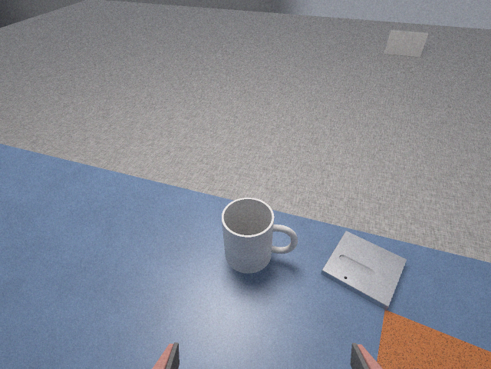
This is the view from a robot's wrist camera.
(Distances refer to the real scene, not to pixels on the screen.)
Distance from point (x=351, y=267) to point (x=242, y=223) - 17.6 cm
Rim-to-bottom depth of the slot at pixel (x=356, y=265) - 0.4 cm
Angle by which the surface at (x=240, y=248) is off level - 90 degrees
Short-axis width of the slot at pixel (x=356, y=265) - 1.3 cm
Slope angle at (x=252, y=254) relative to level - 90 degrees
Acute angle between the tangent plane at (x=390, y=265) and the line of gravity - 90 degrees
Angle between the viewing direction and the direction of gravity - 48 degrees
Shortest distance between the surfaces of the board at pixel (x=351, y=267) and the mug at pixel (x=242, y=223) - 5.1 cm
